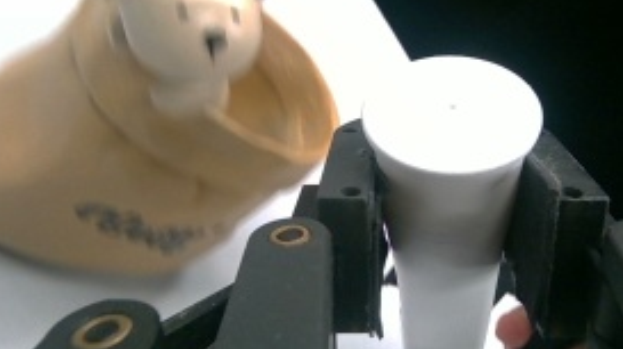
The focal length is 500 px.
**Is a left pan the correct fix for the tan bear-shaped cup @ (140, 128) being off-centre?
a: no
b: yes**
b: yes

**Which direction, right or left, would a camera pan that heads away from the tan bear-shaped cup @ (140, 128)?
a: left
b: right**
b: right

